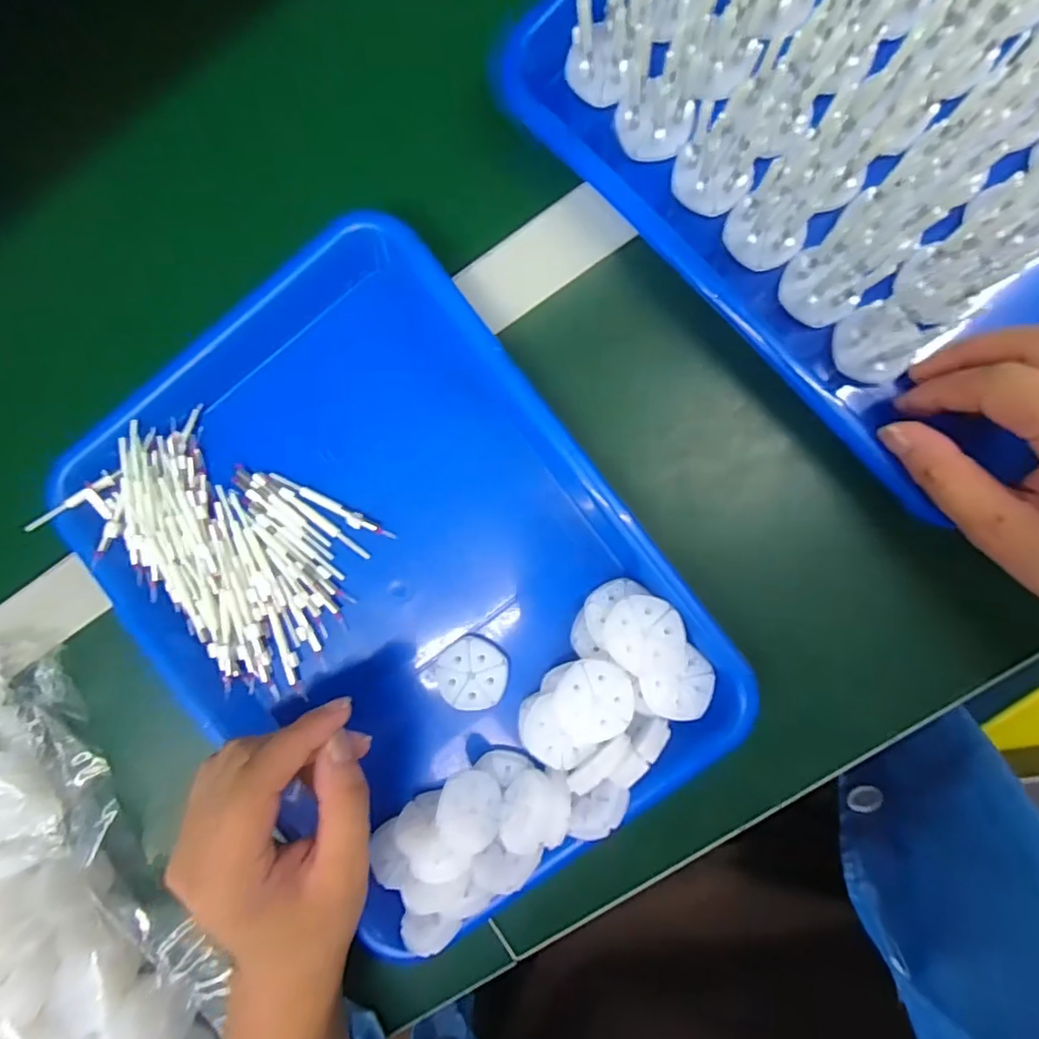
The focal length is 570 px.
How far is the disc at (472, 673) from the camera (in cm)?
30.7
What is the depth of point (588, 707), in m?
0.28
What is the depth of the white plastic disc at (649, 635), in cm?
27.8
